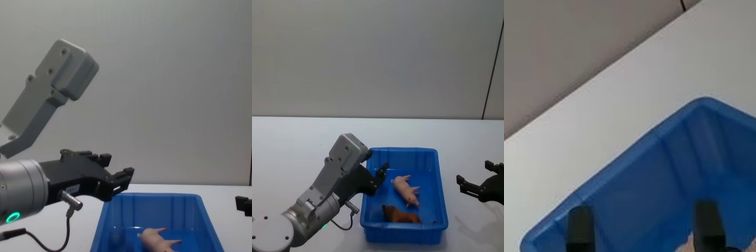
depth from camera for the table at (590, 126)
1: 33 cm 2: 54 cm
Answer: 2
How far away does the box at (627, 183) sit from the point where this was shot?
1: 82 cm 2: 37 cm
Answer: 2
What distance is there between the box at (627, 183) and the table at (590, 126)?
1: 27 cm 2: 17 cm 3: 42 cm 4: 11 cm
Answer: 2
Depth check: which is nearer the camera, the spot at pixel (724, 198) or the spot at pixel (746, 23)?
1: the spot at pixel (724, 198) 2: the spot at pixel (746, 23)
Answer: 1
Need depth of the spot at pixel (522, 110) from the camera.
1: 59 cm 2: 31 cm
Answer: 1
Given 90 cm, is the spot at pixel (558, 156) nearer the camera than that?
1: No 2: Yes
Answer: 2
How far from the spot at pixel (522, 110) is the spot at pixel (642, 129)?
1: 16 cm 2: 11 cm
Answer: 1
